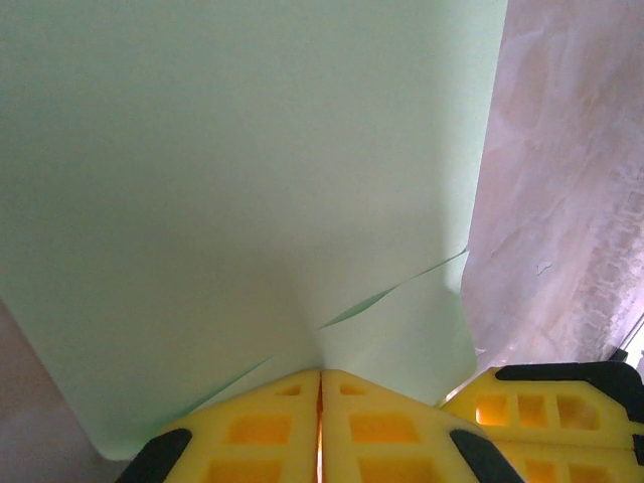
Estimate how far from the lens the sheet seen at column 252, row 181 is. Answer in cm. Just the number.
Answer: 6.4
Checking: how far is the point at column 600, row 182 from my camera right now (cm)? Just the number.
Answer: 18.7
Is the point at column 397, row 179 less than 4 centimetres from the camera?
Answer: No
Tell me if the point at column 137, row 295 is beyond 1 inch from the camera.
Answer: Yes
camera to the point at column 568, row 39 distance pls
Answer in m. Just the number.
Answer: 0.118
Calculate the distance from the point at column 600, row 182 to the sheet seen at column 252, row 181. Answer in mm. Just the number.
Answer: 192
